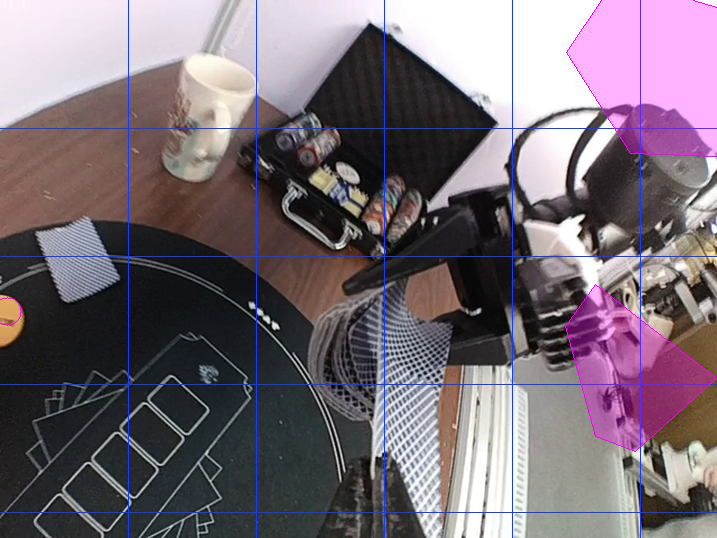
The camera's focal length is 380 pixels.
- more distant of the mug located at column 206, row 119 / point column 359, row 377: the mug located at column 206, row 119
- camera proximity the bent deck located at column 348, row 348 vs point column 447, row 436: the bent deck located at column 348, row 348
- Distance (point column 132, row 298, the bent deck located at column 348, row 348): 25.8cm
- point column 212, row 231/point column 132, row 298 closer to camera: point column 132, row 298
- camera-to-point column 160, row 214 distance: 37.8cm
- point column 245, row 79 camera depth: 39.5cm
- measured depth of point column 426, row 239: 19.1cm
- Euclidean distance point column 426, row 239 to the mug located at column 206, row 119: 30.7cm
